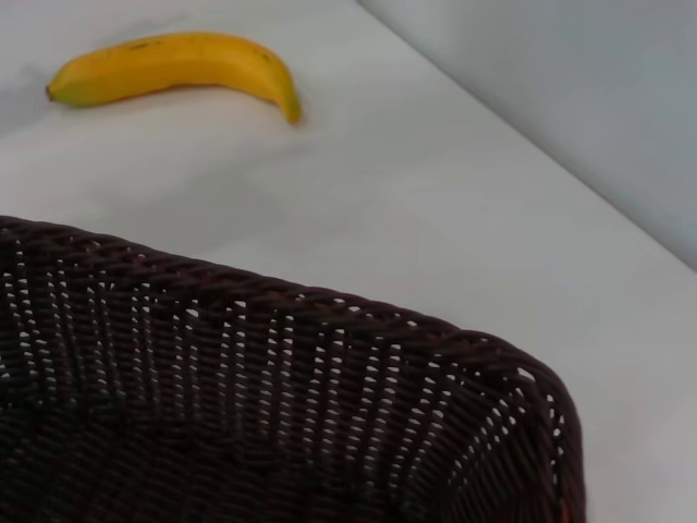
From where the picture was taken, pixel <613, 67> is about 420 mm away.
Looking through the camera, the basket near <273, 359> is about 291 mm away.
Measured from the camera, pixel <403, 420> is 289 mm away.
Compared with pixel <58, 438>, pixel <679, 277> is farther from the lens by 107 mm.
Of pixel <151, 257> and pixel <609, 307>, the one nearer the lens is pixel <151, 257>.
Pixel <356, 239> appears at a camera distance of 430 mm.
